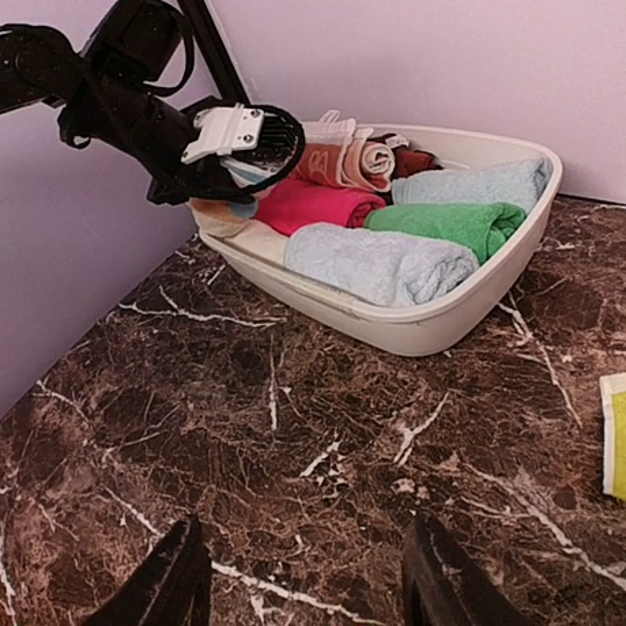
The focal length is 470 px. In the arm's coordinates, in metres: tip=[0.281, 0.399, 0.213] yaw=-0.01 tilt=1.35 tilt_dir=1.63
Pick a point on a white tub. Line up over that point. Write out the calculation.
White tub: pixel (426, 331)
Going straight down, the gripper lands: below the picture
Offset right in the picture ~ 0.042 m
Offset up in the picture ~ 0.205 m
Picture right, in the arm's axes = (cos(yaw), sin(yaw)) = (cos(-0.01), sin(-0.01)) = (1.000, -0.010)
Picture up, in the arm's axes = (-sin(yaw), cos(yaw)) = (0.010, 1.000)
Move = offset right * picture right + offset up * picture up = 0.042 * (1.000, -0.010) + 0.205 * (0.010, 1.000) = (0.044, 0.205) m
Target = tip + move = (0.281, 0.399) + (0.044, 0.205) = (0.325, 0.604) m
Distance to move = sqrt(0.044**2 + 0.205**2) = 0.210 m
Lined up to begin with (within 0.02 m)? 0.210 >= 0.02, so no
